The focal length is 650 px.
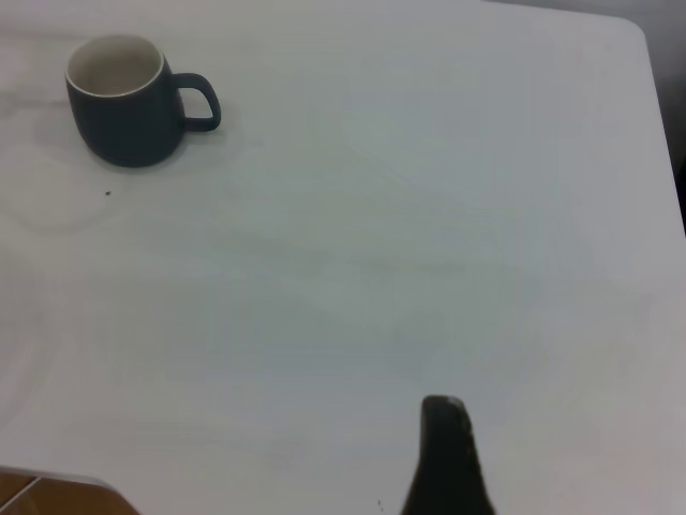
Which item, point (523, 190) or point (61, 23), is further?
point (61, 23)

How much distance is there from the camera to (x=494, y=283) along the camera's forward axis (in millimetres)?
555

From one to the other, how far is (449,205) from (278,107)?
7.87 inches

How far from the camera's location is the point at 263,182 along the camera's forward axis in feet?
1.98

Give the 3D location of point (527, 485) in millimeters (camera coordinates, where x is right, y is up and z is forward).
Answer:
(136, -159, 468)

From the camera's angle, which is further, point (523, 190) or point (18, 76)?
point (18, 76)

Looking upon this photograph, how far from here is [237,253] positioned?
1.847 feet

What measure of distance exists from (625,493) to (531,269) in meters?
0.19

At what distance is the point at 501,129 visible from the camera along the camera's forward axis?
25.52 inches

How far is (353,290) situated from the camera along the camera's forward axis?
1.796ft

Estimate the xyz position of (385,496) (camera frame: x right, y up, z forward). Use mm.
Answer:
(34, -164, 462)

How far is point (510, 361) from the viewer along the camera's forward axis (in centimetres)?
51.8

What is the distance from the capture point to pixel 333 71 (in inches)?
26.92

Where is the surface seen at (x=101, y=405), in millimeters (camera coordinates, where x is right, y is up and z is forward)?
(-176, -106, 490)

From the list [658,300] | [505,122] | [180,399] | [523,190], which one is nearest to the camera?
[180,399]

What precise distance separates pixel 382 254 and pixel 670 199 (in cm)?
27.7

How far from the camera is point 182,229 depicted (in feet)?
1.88

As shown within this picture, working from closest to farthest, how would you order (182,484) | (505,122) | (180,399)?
(182,484) → (180,399) → (505,122)

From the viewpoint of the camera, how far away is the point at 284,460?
0.47 metres

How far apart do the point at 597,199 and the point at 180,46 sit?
44.9 cm

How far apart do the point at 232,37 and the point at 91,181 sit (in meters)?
0.23

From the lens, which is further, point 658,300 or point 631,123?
point 631,123

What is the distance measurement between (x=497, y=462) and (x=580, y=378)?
9.9cm
